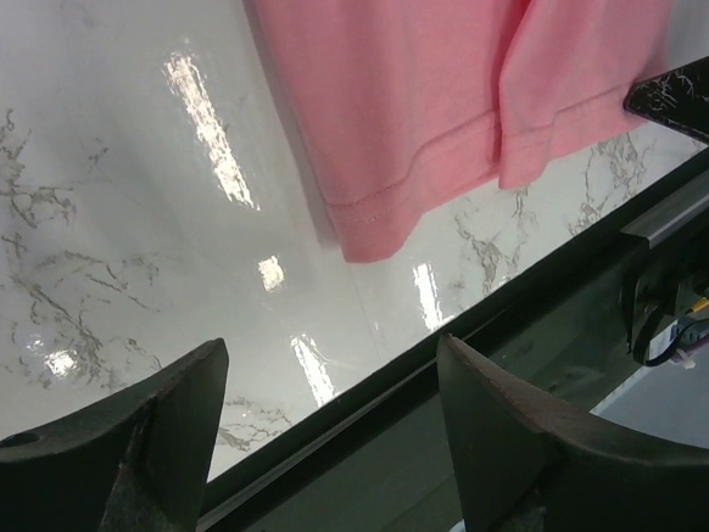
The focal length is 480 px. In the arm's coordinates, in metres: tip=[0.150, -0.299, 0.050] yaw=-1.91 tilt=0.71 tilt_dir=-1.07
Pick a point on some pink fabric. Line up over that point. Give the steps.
Pink fabric: at (426, 98)
Spot straight below the gripper: (276, 306)
Offset right in the picture ~ 0.061 m
Offset up in the picture ~ 0.073 m
Picture right, in the arm's axes = (cos(yaw), sin(yaw)) = (cos(-1.91), sin(-1.91)) = (-0.333, -0.943)
Picture up, in the arm's axes = (-sin(yaw), cos(yaw)) = (0.943, -0.333)
Move = offset right * picture right + offset up * picture up = 0.061 * (-0.333, -0.943) + 0.073 * (0.943, -0.333) = (0.049, -0.082) m
New position = tip + move = (0.150, -0.299) + (0.049, -0.082) = (0.199, -0.381) m
Distance to move = sqrt(0.049**2 + (-0.082)**2) = 0.096 m
Lined up to begin with (within 0.02 m)? 0.096 >= 0.02, so no
